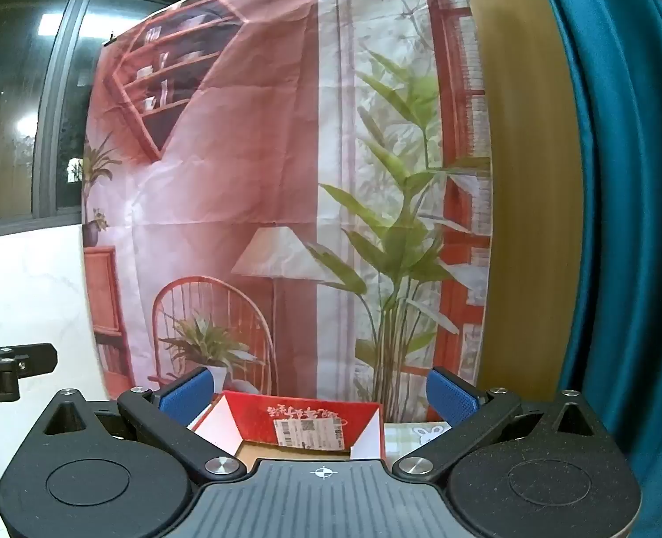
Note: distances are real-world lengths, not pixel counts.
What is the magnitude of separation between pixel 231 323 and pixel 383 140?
0.60 m

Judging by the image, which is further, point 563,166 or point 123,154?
point 123,154

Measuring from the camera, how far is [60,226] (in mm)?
961

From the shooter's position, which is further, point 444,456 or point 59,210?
point 59,210

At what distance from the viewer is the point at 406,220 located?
2.321 ft

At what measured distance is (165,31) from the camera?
75.4 cm

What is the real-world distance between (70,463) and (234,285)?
80.1 cm

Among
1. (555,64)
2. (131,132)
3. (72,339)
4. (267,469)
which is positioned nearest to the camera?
(267,469)

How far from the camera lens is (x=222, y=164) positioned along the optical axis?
0.78m

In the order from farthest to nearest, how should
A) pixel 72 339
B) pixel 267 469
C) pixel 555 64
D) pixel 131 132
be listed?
pixel 72 339, pixel 131 132, pixel 555 64, pixel 267 469

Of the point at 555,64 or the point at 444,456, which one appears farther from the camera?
the point at 555,64

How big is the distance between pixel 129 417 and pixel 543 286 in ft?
2.71

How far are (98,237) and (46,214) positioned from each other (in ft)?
1.49

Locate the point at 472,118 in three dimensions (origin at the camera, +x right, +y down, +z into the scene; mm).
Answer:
(320, -344, 640)

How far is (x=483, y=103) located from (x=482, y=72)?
0.290 feet

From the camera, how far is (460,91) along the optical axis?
63.6cm

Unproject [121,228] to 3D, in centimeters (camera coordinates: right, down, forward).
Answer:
(-65.6, -13.8, 88.1)

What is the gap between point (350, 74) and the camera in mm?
683

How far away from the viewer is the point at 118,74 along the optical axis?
817 millimetres

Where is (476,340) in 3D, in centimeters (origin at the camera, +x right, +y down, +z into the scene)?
(34.1, 16.2, 70.6)

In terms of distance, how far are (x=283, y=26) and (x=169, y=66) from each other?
0.37m

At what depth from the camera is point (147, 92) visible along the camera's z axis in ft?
2.62

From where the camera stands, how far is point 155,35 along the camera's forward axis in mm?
765
